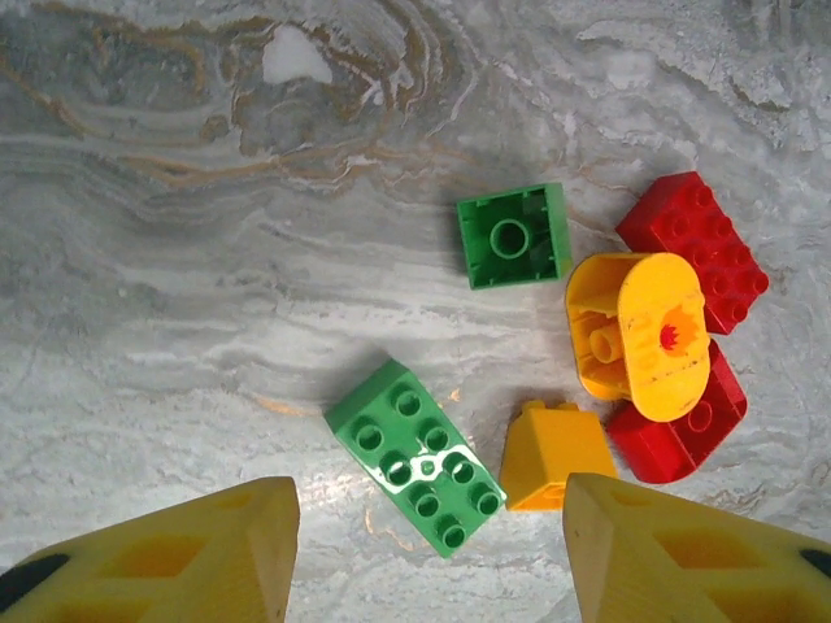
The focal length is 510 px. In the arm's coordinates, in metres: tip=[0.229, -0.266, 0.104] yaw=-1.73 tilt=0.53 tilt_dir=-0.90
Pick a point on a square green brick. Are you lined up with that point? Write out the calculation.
Square green brick: pixel (514, 234)
Going straight down, the gripper lands at: (342, 406)
Error right in the image ≈ 0.058 m
Error up in the image ≈ 0.056 m
Image right, in the arm's axes = (cos(yaw), sin(yaw)) = (cos(-1.73), sin(-1.73)) = (-0.159, -0.987)
Image up, in the arm's axes = (-sin(yaw), cos(yaw)) = (0.987, -0.159)
Move = error right × image right + error up × image up = 0.058 × (-0.159, -0.987) + 0.056 × (0.987, -0.159) = (0.046, -0.066) m
Goal = tip + move = (0.229, -0.266) + (0.046, -0.066) = (0.275, -0.332) m
Distance to move = √(0.046² + (-0.066)²) = 0.080 m
Lined up (within 0.02 m)? 0.080 ≥ 0.02, so no
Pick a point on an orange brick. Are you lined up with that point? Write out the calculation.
Orange brick: pixel (556, 456)
Going straight down, the gripper lands at: (342, 406)
Error right in the image ≈ 0.075 m
Error up in the image ≈ -0.022 m
Image right, in the arm's axes = (cos(yaw), sin(yaw)) = (cos(-1.73), sin(-1.73)) = (-0.159, -0.987)
Image up, in the arm's axes = (-sin(yaw), cos(yaw)) = (0.987, -0.159)
Move = error right × image right + error up × image up = 0.075 × (-0.159, -0.987) + (-0.022) × (0.987, -0.159) = (-0.034, -0.071) m
Goal = tip + move = (0.229, -0.266) + (-0.034, -0.071) = (0.195, -0.337) m
Distance to move = √((-0.034)² + (-0.071)²) = 0.079 m
Lined up (within 0.02 m)? 0.079 ≥ 0.02, so no
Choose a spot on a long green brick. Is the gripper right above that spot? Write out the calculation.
Long green brick: pixel (416, 456)
Going straight down, the gripper lands at: (342, 406)
Error right in the image ≈ 0.023 m
Error up in the image ≈ -0.018 m
Image right, in the arm's axes = (cos(yaw), sin(yaw)) = (cos(-1.73), sin(-1.73)) = (-0.159, -0.987)
Image up, in the arm's axes = (-sin(yaw), cos(yaw)) = (0.987, -0.159)
Move = error right × image right + error up × image up = 0.023 × (-0.159, -0.987) + (-0.018) × (0.987, -0.159) = (-0.021, -0.020) m
Goal = tip + move = (0.229, -0.266) + (-0.021, -0.020) = (0.208, -0.286) m
Distance to move = √((-0.021)² + (-0.020)²) = 0.029 m
Lined up (within 0.02 m)? 0.029 ≥ 0.02, so no
